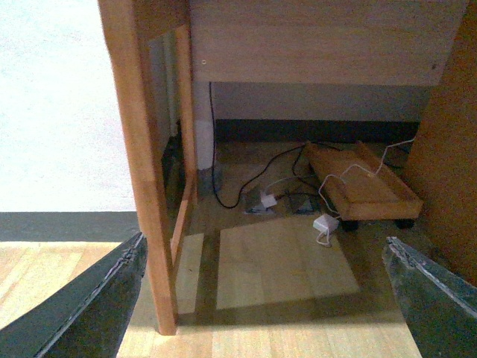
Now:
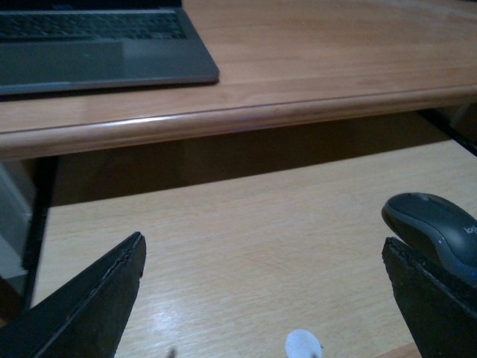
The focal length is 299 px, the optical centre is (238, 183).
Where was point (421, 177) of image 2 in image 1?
out of view
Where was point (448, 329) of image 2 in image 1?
on the gripper
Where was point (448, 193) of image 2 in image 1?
out of view
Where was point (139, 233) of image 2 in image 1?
on the gripper
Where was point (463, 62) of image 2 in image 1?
out of view
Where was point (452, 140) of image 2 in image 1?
out of view
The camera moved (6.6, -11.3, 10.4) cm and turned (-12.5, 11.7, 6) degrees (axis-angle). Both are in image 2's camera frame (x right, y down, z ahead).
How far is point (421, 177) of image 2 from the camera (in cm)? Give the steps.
In image 1: out of view, so can't triangulate
Depth by eye: about 33.9 cm
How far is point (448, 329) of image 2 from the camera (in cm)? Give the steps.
In image 1: it moves with the camera, so can't triangulate
Depth by eye: about 7.5 cm
